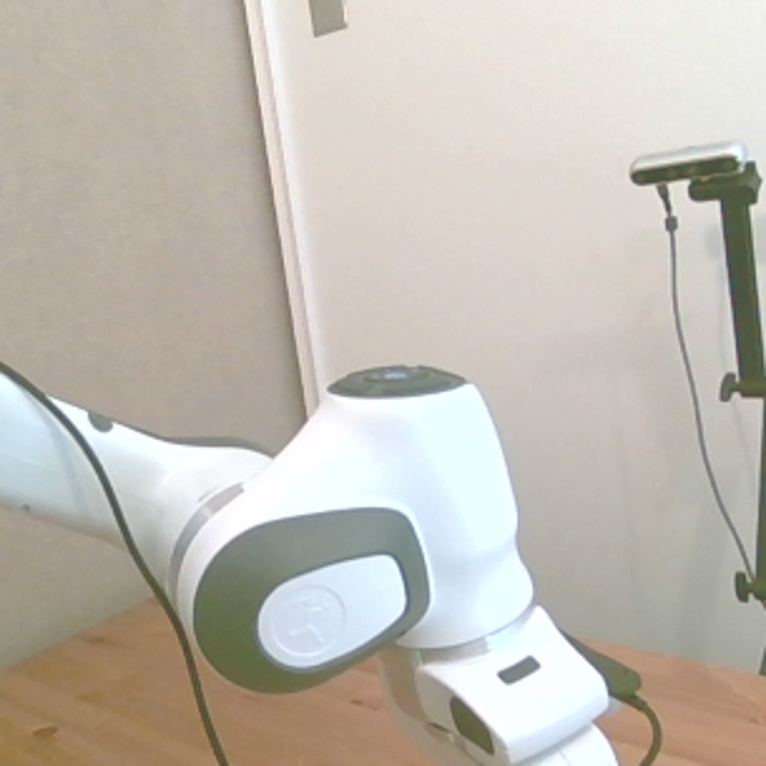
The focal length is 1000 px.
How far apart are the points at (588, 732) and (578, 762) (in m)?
0.017
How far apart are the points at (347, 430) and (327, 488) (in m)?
0.029
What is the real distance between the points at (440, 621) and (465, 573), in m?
0.027
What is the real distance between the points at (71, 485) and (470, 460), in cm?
20.3
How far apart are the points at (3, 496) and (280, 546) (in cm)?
15.5
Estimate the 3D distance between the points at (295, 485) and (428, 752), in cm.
22.9
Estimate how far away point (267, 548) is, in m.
0.430
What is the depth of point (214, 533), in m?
0.445
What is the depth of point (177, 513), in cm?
49.7
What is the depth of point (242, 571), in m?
0.428
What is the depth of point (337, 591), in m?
0.436
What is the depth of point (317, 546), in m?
0.432
